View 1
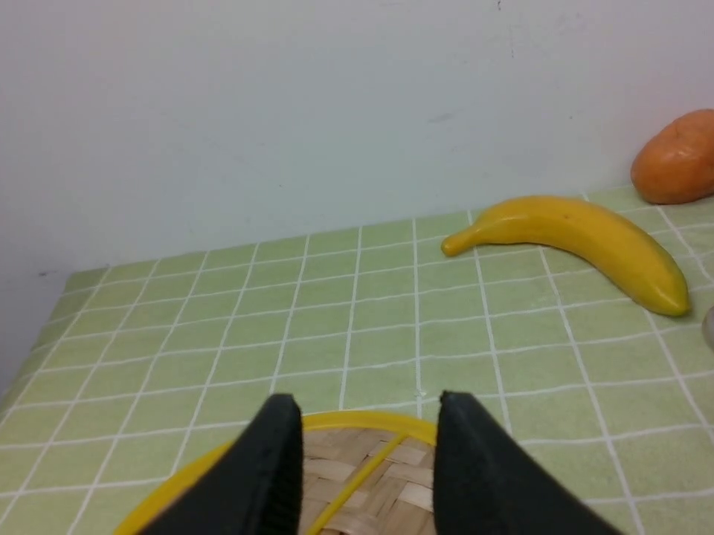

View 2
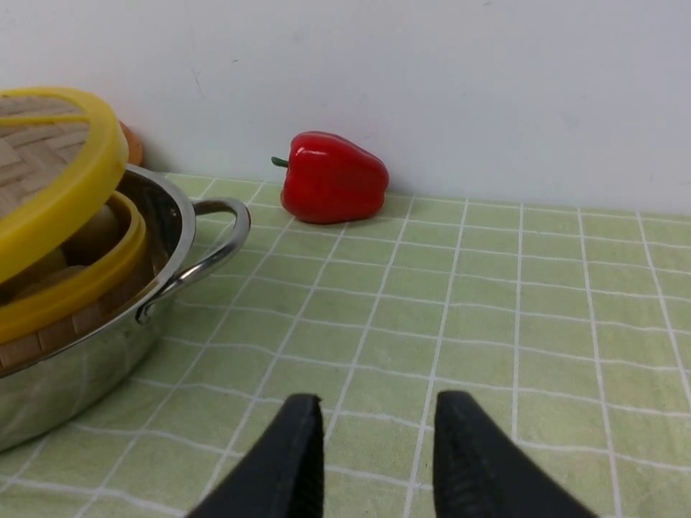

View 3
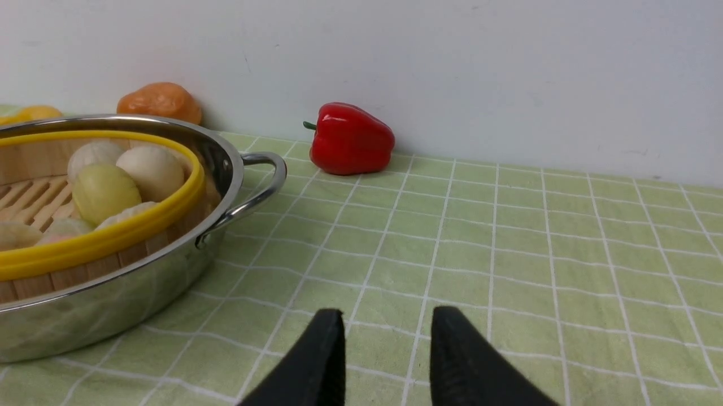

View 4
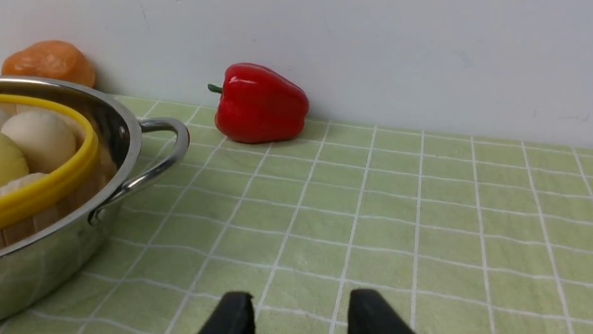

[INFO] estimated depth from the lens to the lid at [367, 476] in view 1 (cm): 29
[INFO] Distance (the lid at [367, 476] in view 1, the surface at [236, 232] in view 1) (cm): 35
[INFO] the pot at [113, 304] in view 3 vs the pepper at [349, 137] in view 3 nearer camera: pot
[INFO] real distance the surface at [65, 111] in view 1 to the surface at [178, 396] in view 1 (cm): 26
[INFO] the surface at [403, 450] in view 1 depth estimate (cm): 30
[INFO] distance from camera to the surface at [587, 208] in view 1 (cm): 47
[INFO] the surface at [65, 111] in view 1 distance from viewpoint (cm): 54
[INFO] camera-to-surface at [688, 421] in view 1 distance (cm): 34
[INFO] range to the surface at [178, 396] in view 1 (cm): 44
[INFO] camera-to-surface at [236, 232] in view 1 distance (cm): 60
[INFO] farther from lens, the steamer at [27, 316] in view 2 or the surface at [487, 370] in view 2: surface at [487, 370] in view 2
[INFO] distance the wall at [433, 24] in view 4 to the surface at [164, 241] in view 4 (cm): 32
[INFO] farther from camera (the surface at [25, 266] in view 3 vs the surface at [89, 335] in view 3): surface at [89, 335] in view 3
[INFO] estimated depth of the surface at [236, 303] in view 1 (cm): 53
